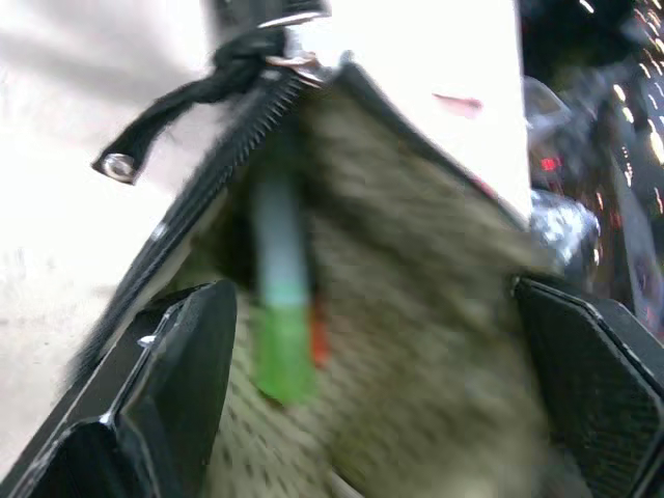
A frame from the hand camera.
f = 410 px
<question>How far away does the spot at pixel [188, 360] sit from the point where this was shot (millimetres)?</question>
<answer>69 mm.</answer>
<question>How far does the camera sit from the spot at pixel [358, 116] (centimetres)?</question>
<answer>9.4 cm.</answer>
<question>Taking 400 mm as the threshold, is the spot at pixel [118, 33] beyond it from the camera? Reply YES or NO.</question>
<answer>NO.</answer>
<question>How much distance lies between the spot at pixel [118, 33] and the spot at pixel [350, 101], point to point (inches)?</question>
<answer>5.8 in.</answer>
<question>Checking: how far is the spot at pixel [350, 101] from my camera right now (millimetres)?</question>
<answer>92 mm.</answer>
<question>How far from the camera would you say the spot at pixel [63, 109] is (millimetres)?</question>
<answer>159 mm.</answer>
